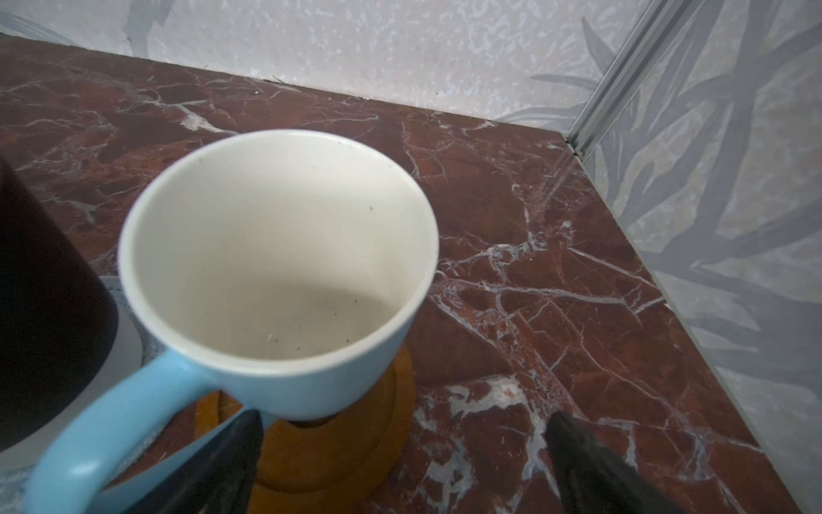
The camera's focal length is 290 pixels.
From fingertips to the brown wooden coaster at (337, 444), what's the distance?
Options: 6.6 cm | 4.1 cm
6.6 cm
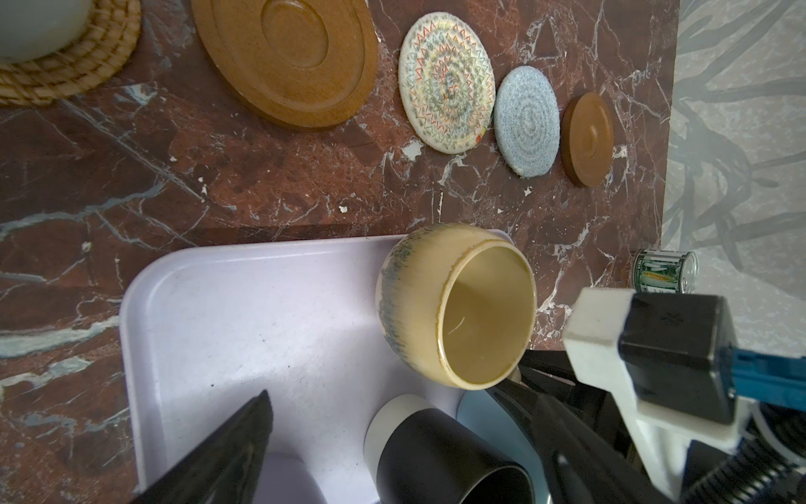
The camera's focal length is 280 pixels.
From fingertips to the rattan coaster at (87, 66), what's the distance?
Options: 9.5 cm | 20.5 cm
20.5 cm
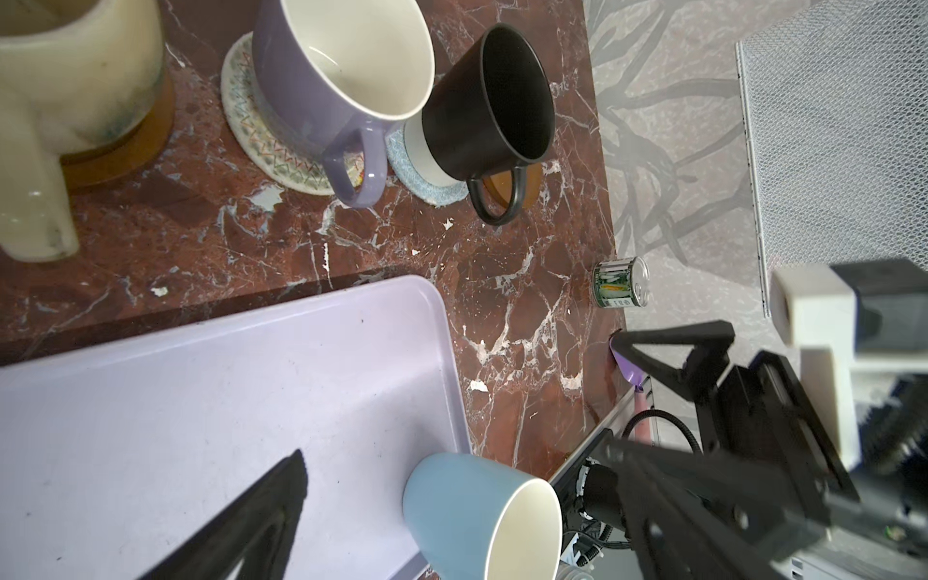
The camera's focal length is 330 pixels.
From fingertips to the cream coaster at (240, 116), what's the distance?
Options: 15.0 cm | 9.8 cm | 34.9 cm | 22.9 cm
22.9 cm
